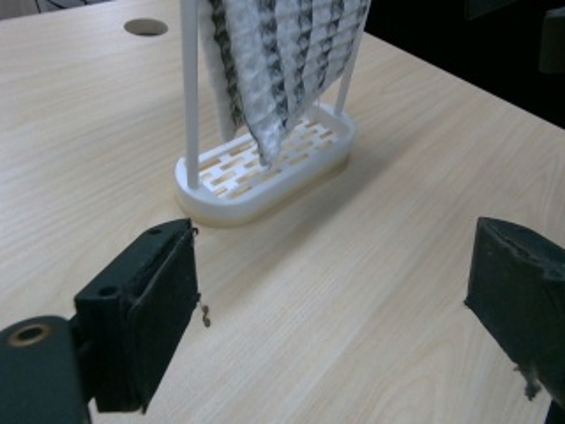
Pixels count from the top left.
(1) What distance is the point at x=424, y=264 from the camera at?
a) 59 cm
b) 27 cm
Solution: b
(2) What distance is the point at x=52, y=136 from the camera at?
a) 20 cm
b) 31 cm
c) 13 cm
d) 49 cm
Solution: b
(3) What distance is the point at x=302, y=78 from the camera at?
a) 75 cm
b) 51 cm
c) 23 cm
d) 34 cm
Solution: c
(4) What distance is the point at x=23, y=20 from the camera at?
a) 20 cm
b) 4 cm
c) 9 cm
d) 43 cm
Solution: d
(5) What distance is the point at x=184, y=188 from the camera at?
a) 54 cm
b) 13 cm
c) 26 cm
d) 111 cm
Solution: c
(6) What distance is the point at x=113, y=135 from the camera at?
a) 68 cm
b) 145 cm
c) 32 cm
Solution: c
(7) The point at x=514, y=278 — depth?
a) 13 cm
b) 7 cm
c) 26 cm
Solution: b
